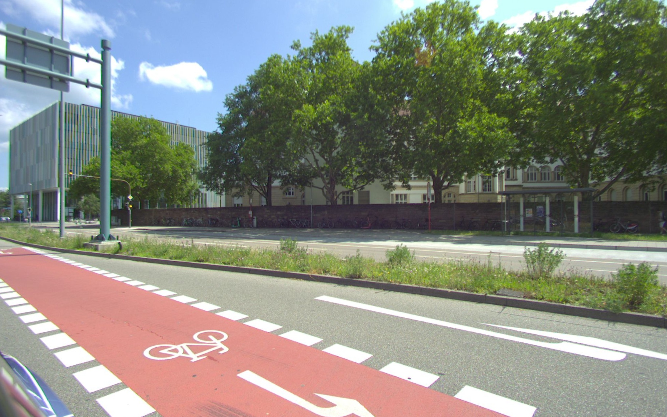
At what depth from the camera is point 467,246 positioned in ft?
59.3

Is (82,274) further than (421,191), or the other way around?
(421,191)

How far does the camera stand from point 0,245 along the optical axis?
17033 mm

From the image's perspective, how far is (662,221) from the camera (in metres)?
26.0

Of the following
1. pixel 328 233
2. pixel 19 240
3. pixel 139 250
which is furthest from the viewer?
pixel 328 233

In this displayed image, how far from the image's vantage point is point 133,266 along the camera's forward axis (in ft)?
31.6

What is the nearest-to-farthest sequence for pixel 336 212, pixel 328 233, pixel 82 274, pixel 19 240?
pixel 82 274
pixel 19 240
pixel 328 233
pixel 336 212

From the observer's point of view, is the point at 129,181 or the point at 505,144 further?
the point at 129,181

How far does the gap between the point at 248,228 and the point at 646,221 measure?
1337 inches

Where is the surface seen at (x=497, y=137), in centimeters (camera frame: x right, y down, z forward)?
(1027, -435, 2294)

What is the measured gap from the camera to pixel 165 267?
30.2 ft

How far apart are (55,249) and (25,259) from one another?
2.29m

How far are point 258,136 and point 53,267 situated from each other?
916 inches

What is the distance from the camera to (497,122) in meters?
22.6

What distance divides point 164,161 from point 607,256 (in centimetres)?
5103

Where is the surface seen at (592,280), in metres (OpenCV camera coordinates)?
(4.41, 1.20, 6.29)

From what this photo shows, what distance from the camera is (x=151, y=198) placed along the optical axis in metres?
53.2

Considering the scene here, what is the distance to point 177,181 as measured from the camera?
52.0m

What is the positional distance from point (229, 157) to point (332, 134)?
12.0 m

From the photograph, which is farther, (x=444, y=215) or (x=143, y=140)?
(x=143, y=140)

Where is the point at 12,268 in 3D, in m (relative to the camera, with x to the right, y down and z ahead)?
(-8.62, 1.57, 9.47)

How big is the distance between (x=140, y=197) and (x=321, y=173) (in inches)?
1230

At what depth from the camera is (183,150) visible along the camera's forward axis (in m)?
57.3
